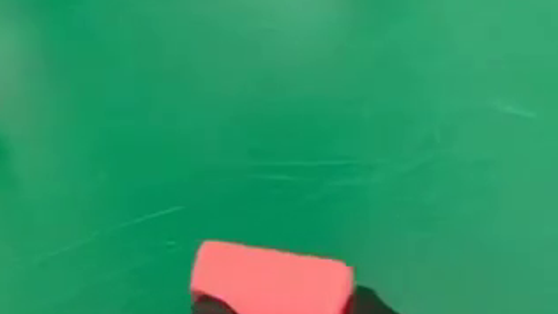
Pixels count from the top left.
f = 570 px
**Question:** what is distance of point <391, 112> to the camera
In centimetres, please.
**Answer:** 14.3 centimetres or so.

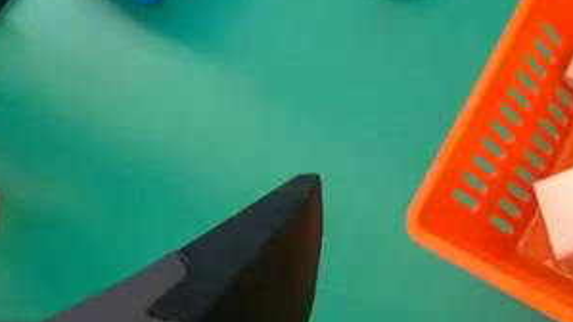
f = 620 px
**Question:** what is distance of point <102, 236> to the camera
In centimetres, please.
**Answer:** 40.5 centimetres or so.

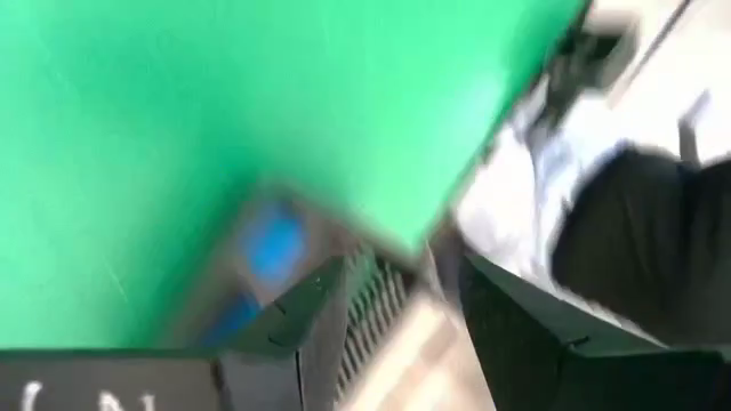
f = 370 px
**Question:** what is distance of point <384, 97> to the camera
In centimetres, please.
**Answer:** 20.4 centimetres or so.

